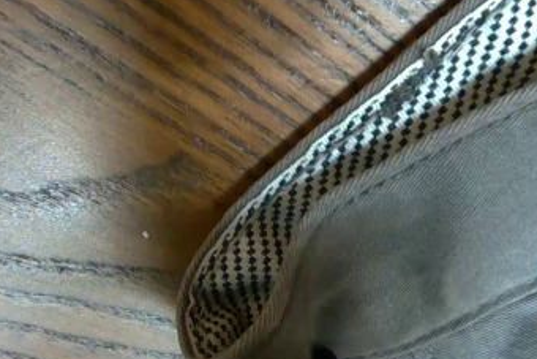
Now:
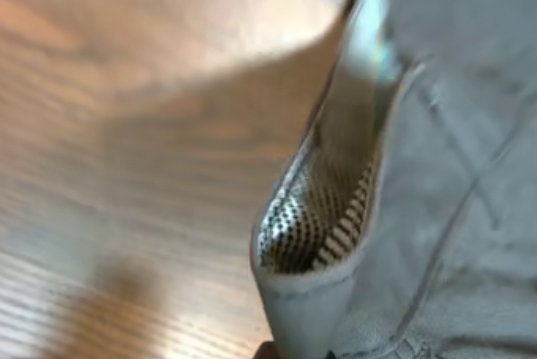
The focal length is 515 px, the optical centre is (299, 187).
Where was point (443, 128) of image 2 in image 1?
out of view
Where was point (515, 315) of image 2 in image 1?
out of view
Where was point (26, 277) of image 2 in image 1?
out of view
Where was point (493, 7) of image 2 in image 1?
out of view
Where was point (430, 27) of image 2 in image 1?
out of view
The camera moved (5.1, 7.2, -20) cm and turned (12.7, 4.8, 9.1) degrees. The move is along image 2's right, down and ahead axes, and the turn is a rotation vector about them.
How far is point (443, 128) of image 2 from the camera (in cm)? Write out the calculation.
Same point in image 1: out of view, so can't triangulate
Estimated depth ≈ 31.1 cm
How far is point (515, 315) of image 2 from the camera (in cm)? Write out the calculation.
Same point in image 1: out of view, so can't triangulate
Estimated depth ≈ 32.6 cm
